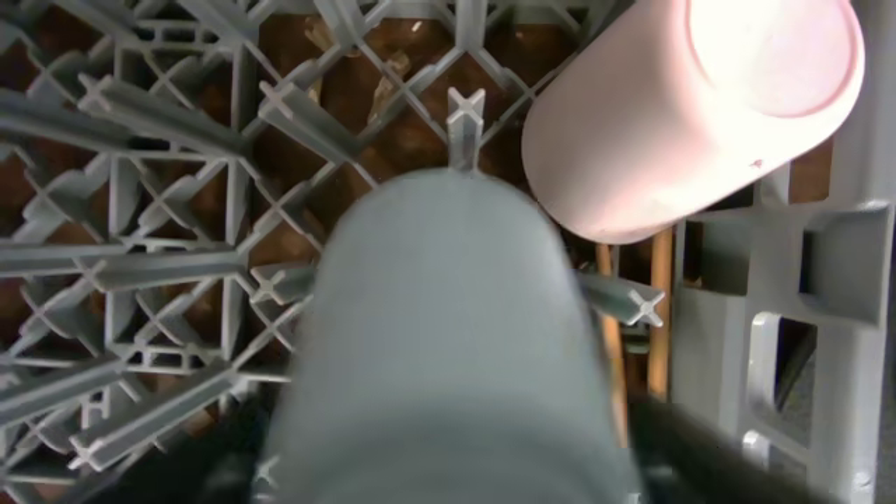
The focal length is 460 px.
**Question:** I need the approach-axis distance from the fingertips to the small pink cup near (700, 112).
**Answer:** In the gripper's forward direction, the gap from the tips to the small pink cup near (700, 112) measures 4 centimeters.

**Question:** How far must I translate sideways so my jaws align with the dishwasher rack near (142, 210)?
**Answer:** To be in line with the dishwasher rack near (142, 210), the fingertips should slide 15 centimeters to the left.

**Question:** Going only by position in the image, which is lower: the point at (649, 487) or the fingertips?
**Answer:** In the image, the point at (649, 487) appears lower than the fingertips.

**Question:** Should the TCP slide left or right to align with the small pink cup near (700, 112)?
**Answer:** With respect to the fingers, the small pink cup near (700, 112) is located on the right.

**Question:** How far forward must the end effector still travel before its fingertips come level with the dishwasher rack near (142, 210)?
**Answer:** Measured along the approach axis, the fingertips are short of the dishwasher rack near (142, 210) by 13 centimeters.

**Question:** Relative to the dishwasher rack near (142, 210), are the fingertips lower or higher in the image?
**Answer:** In the image, the fingertips appear lower than the dishwasher rack near (142, 210).

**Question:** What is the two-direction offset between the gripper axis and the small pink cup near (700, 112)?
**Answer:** Aligning the claw with the small pink cup near (700, 112) in gripper coordinates takes 6 centimeters to the right and 5 centimeters up.

